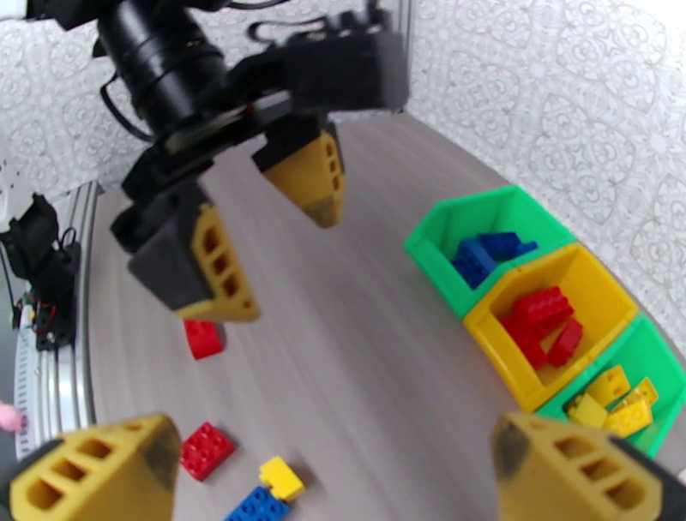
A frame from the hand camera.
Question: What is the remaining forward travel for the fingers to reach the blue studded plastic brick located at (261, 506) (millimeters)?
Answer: 55 millimeters

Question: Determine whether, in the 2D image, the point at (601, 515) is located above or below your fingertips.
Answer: below

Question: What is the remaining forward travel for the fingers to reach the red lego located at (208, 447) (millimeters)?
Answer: 99 millimeters

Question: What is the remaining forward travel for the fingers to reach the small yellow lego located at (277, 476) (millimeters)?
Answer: 76 millimeters

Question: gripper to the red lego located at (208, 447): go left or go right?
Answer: left

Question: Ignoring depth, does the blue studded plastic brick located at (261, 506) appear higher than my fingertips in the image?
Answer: no

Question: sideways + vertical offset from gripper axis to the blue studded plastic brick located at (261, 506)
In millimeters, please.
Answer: 63 millimeters left, 184 millimeters down

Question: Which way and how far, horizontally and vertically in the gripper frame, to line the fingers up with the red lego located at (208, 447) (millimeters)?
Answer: 112 millimeters left, 170 millimeters down

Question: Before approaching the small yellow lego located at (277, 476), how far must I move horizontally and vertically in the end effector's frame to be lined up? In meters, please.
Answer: 0.049 meters left, 0.166 meters down

